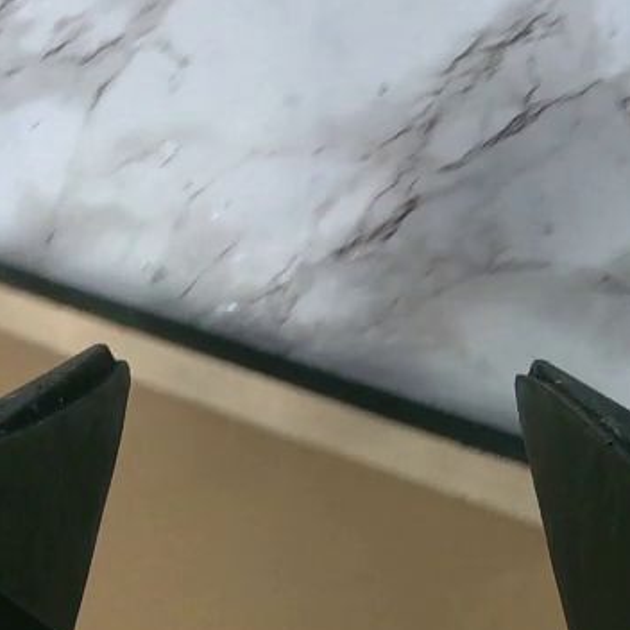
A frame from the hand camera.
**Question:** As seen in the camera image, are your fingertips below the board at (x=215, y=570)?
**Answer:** No.

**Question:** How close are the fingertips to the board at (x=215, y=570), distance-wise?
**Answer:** Around 13 centimetres to the board at (x=215, y=570).

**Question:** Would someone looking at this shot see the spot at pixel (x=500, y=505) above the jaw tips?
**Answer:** No.

